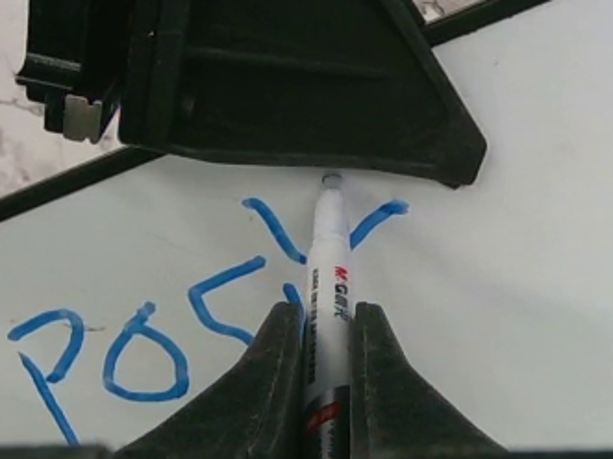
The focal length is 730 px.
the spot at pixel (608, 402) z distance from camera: 8in
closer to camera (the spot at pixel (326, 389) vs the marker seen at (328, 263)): the spot at pixel (326, 389)
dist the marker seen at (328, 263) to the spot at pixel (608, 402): 5in
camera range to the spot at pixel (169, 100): 6in
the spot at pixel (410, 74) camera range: 7in
